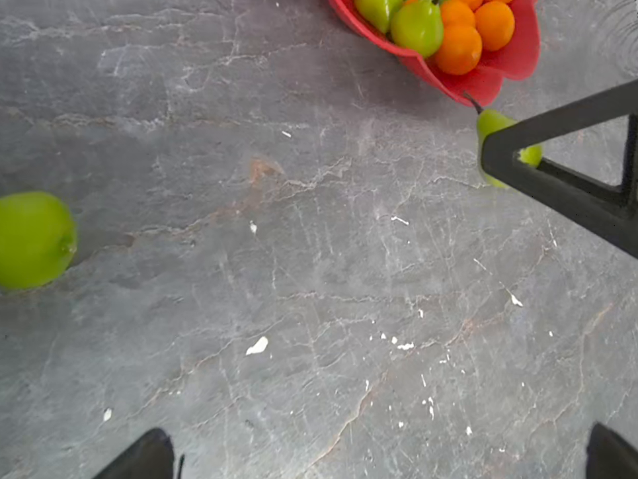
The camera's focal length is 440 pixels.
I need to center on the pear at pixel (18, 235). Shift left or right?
left

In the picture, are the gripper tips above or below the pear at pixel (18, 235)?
below

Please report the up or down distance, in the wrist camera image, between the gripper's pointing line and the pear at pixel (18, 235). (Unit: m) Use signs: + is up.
+0.012

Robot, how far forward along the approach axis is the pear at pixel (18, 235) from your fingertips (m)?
0.059

